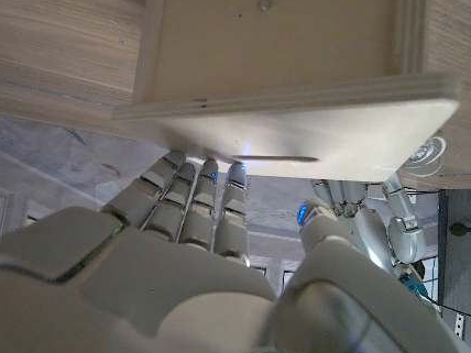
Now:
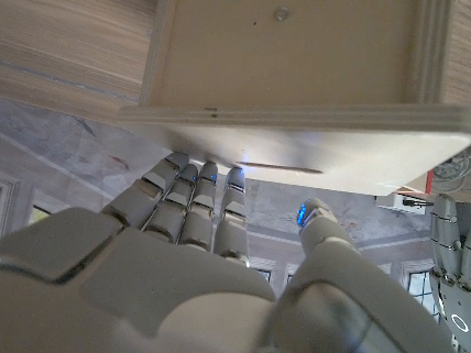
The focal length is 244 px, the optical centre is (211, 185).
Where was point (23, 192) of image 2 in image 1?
[17, 204]
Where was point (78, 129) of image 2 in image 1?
[69, 139]
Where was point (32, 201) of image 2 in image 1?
[26, 212]
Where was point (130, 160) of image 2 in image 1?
[121, 166]
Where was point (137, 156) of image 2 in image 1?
[128, 162]
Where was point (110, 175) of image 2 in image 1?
[102, 182]
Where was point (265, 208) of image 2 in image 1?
[257, 206]
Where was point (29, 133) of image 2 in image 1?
[20, 146]
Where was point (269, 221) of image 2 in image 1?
[261, 218]
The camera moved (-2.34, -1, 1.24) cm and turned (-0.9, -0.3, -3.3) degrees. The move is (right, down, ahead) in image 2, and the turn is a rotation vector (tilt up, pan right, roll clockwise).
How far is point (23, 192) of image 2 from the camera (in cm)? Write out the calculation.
In image 1: (17, 204)
Lens distortion: small
Corrected for the turn = (17, 204) rotated by (0.9, 0.3, 3.3) degrees = (19, 189)
Disparity in x = 19 - 23 = -4 px, too small to triangulate
Depth ~ 68.0 cm
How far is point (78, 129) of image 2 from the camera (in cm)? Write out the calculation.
In image 1: (69, 139)
Lens distortion: small
Corrected for the turn = (69, 139) rotated by (0.9, 0.3, 3.3) degrees = (73, 127)
Disparity in x = 73 - 78 = -5 px, too small to triangulate
Depth ~ 71.4 cm
